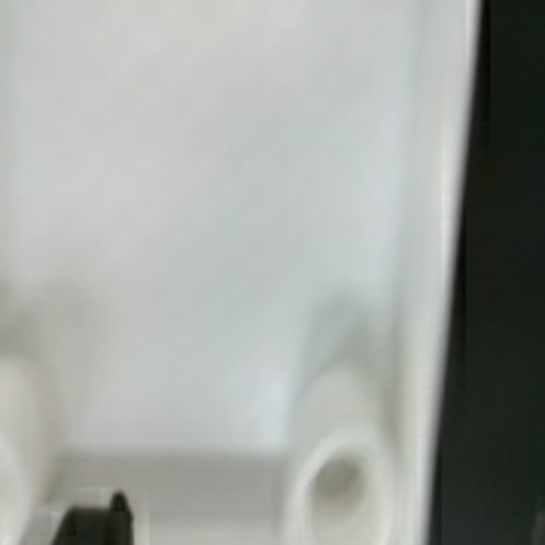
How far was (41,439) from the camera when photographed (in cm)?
16.5

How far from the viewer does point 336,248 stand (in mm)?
163

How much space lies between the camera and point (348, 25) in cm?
15.1

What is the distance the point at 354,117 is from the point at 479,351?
0.067 metres

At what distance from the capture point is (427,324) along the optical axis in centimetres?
16.8

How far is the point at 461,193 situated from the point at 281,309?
6.5cm

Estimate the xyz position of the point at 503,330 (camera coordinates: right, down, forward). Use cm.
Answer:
(8.3, 1.2, 16.9)

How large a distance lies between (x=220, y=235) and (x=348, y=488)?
2.70 inches

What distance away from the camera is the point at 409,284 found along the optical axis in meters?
0.165

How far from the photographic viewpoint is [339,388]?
165mm

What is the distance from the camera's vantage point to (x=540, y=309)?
0.168 m

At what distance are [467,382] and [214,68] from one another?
0.109 meters

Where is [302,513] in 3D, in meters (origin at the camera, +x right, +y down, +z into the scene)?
(0.011, 0.047, 0.166)

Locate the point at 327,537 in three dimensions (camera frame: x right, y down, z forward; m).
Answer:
(0.019, 0.053, 0.168)

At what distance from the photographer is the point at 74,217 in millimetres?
161

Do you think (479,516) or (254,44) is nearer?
(254,44)

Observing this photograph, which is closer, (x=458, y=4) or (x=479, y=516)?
(x=458, y=4)

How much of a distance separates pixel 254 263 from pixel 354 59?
0.050m

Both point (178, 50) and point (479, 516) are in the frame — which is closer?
point (178, 50)

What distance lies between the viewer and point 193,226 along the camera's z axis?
0.162 metres

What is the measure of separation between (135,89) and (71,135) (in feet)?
0.072
